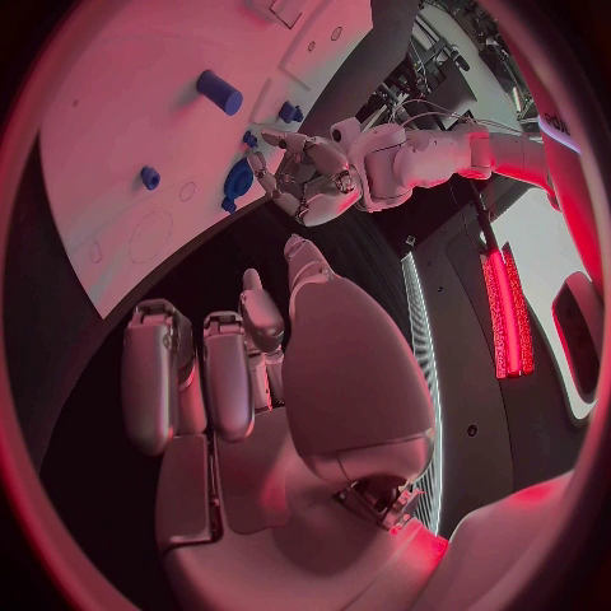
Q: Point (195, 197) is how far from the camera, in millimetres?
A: about 188 millimetres
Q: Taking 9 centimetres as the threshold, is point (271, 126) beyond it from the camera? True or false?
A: true
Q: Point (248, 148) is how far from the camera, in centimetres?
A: about 21.1 centimetres
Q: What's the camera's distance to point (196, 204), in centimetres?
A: about 20.1 centimetres
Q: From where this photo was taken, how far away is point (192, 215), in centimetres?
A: about 21.0 centimetres
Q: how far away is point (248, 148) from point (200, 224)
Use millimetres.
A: about 124 millimetres
